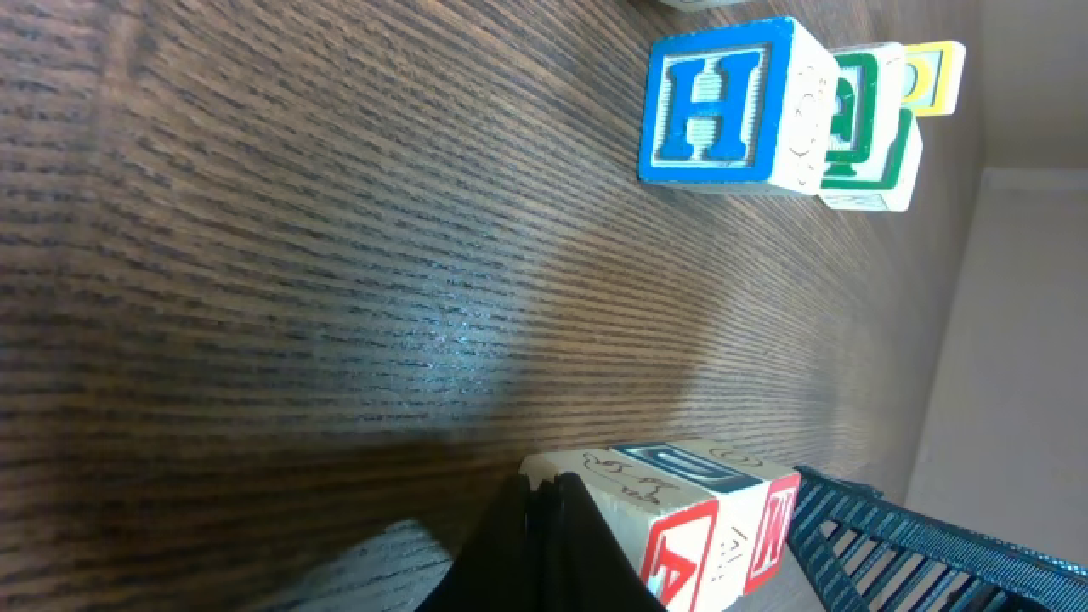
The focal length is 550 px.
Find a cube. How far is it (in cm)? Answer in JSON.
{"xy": [742, 79], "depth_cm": 10.4}
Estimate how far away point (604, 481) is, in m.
0.105
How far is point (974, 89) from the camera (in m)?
0.524
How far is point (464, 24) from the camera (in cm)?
8.1
